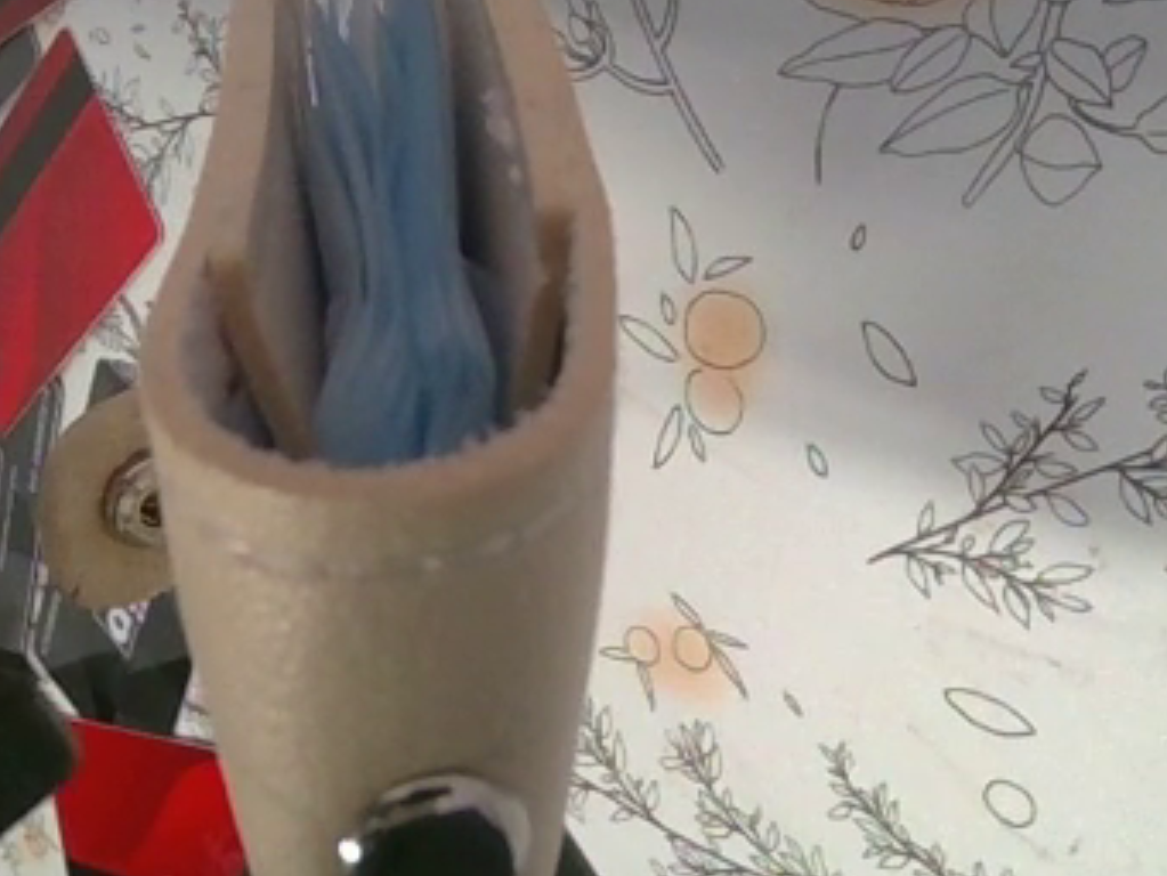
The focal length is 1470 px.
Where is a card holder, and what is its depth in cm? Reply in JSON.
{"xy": [395, 580], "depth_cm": 4.7}
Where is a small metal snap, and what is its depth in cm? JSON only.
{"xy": [436, 850], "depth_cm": 5.3}
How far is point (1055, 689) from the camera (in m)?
0.172
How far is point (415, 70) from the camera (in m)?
0.078
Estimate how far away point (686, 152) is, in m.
0.199
